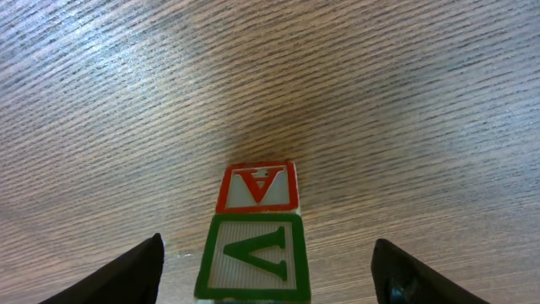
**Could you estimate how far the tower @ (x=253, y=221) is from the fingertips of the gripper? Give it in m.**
0.015 metres

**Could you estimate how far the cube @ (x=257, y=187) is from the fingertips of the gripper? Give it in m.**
0.022 metres

